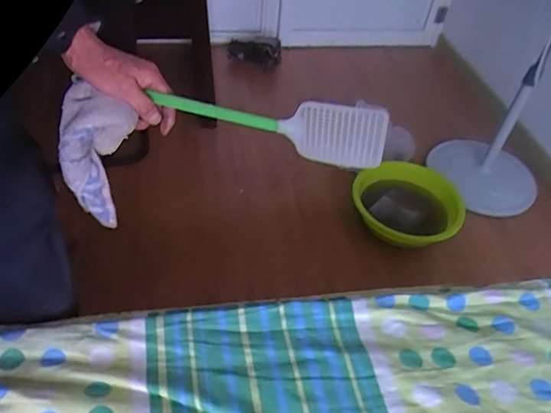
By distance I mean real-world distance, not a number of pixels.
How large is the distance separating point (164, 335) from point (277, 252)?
2.907 ft

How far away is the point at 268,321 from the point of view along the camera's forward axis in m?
0.740

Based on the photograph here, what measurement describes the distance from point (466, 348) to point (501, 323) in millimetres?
91

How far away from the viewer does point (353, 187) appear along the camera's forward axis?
1543mm

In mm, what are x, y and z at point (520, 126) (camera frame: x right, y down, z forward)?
(1072, -351, 1999)

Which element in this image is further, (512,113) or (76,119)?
(512,113)

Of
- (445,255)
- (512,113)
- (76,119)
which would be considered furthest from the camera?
(512,113)

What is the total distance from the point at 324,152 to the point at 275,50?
1669mm

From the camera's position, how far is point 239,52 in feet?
7.033

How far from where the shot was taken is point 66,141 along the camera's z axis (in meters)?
0.542

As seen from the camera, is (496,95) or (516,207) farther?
(496,95)

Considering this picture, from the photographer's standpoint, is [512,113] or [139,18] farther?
[512,113]

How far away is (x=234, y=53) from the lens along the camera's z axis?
2171 millimetres

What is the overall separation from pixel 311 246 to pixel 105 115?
3.771ft

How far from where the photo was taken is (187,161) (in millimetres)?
1805

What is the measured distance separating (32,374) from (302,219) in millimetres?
1076

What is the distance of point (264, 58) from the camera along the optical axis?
2.097 meters

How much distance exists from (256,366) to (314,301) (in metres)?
0.152

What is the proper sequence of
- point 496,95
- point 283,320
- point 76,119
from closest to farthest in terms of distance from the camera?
point 76,119 < point 283,320 < point 496,95

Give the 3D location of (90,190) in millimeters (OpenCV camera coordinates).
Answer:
(-246, -22, 606)

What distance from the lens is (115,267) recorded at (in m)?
1.449

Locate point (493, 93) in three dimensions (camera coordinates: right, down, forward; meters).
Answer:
(1.054, -0.546, 2.207)

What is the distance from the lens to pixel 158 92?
1.828ft
